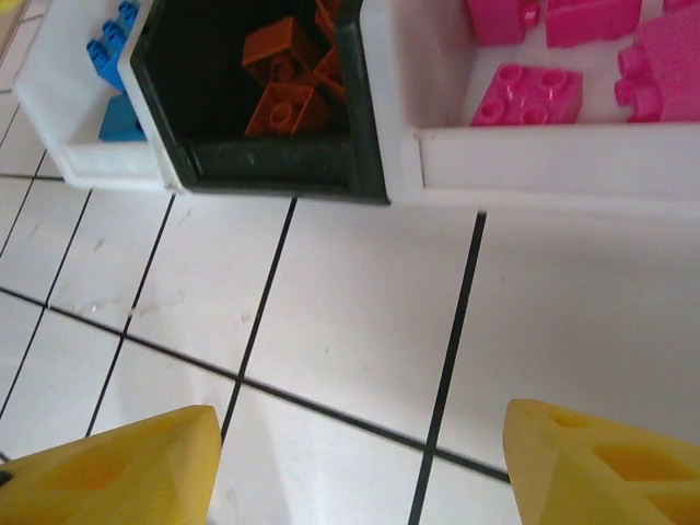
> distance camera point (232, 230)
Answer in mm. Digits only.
246
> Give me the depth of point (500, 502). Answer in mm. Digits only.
146
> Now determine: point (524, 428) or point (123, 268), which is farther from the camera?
point (123, 268)
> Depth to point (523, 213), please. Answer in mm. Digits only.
171
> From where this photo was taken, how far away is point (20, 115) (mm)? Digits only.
439
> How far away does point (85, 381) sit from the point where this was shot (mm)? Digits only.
268
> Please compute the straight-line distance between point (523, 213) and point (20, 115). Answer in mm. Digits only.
506
